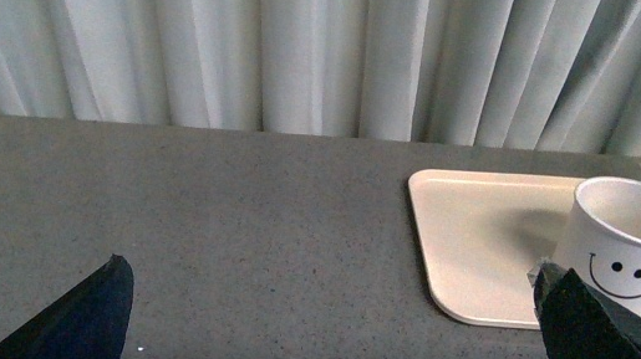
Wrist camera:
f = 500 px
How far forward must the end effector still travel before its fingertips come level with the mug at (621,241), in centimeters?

about 20.1 cm

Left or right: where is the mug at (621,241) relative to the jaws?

right

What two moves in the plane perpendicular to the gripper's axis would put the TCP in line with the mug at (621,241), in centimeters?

23.1 cm right, 14.9 cm down

